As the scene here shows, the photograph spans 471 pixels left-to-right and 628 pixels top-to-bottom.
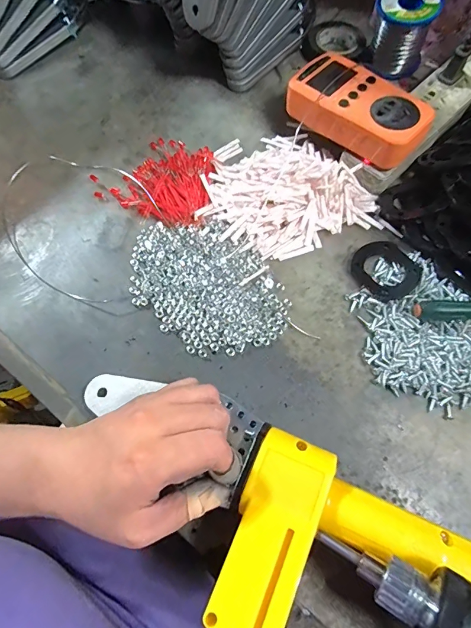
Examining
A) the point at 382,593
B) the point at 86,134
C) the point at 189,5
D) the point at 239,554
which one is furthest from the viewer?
the point at 86,134

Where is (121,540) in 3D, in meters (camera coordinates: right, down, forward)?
(-0.066, 0.130, 0.218)

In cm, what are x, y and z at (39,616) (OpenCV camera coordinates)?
(-9.9, 15.2, 19.1)

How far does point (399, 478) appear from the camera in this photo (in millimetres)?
282

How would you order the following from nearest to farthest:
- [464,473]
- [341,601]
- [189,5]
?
1. [341,601]
2. [464,473]
3. [189,5]

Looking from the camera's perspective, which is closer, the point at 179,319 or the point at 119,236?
the point at 179,319

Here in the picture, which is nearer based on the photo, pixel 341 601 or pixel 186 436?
pixel 186 436

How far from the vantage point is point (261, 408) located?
30.1cm

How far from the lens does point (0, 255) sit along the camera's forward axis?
35.4 centimetres

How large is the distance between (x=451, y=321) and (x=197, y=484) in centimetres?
24.0

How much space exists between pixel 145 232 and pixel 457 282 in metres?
0.287

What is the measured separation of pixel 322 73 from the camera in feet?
1.145

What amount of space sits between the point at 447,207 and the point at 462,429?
186mm

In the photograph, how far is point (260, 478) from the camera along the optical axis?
23.5 cm

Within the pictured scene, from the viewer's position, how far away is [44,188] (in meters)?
0.380

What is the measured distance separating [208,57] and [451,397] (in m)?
0.436

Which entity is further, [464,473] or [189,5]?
[189,5]

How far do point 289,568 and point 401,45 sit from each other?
1.673ft

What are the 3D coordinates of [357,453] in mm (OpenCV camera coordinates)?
(93, 106, 288)

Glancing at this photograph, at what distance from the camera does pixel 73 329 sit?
32.8cm

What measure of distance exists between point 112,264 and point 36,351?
0.100 meters

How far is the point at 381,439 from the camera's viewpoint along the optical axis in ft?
0.962

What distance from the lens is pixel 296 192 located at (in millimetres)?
353
